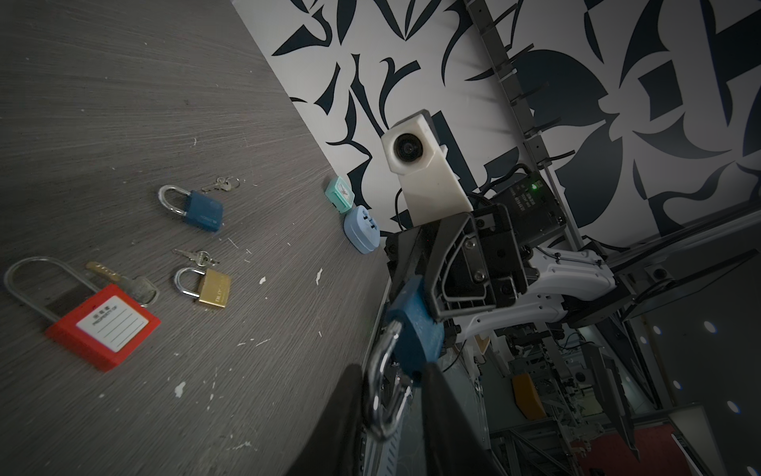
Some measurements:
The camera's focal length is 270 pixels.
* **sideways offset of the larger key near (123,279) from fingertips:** Left: 8.9 inches
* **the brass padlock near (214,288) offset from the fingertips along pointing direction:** 6.5 inches
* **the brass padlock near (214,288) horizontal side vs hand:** Left
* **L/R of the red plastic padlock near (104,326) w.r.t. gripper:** Left
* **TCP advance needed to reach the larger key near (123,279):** 4.9 inches
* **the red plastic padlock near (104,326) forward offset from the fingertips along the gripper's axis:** 3.2 inches
